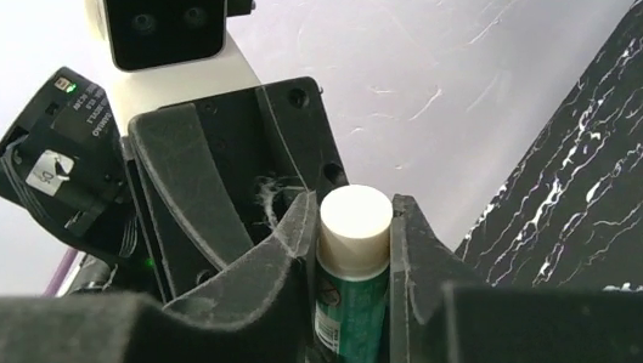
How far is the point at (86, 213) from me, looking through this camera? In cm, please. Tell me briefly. Somewhere near 27.4 cm.
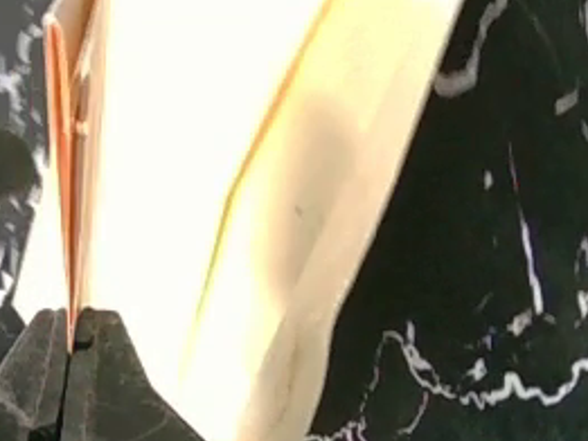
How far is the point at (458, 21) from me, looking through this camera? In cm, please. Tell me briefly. Somewhere near 19.8 cm.
